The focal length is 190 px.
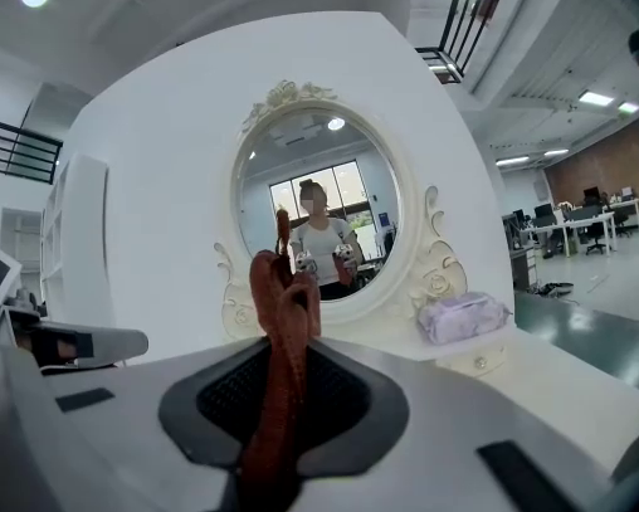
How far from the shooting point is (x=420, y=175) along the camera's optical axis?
0.418 meters

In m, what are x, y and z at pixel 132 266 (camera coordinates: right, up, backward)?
(-0.792, -0.061, -0.586)

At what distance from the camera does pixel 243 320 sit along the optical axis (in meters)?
0.484

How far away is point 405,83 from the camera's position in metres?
0.430

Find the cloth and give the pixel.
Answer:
(282,291)

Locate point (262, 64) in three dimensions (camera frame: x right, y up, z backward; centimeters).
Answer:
(-18.6, 69.7, -47.5)

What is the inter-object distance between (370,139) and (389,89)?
0.586 feet

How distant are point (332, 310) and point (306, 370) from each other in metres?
0.365

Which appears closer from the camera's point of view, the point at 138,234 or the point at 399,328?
the point at 399,328

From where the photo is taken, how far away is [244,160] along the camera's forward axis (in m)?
0.507

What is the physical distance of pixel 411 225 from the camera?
42.0 centimetres

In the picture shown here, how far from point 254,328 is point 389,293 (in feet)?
1.156

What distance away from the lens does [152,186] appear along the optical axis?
556 mm

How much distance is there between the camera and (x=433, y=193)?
0.415 m

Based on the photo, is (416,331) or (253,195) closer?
(416,331)

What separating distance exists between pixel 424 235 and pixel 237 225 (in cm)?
48.2

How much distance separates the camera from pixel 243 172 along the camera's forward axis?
516 mm
